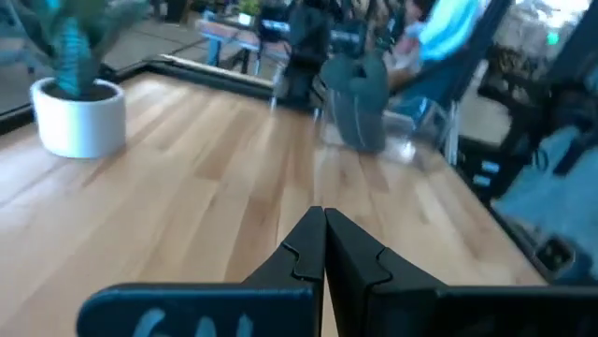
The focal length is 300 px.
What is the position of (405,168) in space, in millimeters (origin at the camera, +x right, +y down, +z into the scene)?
(195, -6, 569)

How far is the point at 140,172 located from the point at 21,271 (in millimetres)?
156

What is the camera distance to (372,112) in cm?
57.8

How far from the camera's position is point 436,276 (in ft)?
1.139

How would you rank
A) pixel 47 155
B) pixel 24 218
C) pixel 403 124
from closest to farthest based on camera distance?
pixel 24 218 → pixel 47 155 → pixel 403 124

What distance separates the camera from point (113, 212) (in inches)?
12.12

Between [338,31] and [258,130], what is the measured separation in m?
0.228

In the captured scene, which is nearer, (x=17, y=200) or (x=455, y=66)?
(x=17, y=200)

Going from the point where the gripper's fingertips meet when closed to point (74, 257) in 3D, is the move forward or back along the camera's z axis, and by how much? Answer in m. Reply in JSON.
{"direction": "forward", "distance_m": 0.147}

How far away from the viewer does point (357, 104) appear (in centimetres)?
56.2

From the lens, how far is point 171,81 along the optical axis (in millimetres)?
644

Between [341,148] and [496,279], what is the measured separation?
0.316 m

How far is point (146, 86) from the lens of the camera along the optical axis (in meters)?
0.595

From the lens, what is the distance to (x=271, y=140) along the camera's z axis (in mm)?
528

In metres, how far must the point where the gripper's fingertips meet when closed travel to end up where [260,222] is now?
0.252

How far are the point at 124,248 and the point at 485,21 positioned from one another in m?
0.778

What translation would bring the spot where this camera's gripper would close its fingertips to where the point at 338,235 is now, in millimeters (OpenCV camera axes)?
(0, -2, -27)

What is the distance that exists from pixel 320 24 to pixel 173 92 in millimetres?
314

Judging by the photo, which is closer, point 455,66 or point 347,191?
point 347,191

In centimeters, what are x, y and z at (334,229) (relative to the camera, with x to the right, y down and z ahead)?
(0.9, 1.7, 8.7)

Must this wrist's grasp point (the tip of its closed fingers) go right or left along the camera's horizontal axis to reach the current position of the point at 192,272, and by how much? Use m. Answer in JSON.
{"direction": "left", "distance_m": 0.109}

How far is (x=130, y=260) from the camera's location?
0.879 feet

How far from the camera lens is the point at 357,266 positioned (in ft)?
0.219

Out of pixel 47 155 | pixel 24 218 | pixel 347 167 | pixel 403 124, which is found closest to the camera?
pixel 24 218

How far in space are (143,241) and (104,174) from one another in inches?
4.74

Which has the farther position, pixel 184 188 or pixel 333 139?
pixel 333 139

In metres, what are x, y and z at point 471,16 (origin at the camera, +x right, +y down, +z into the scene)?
(0.362, -0.329, 0.637)
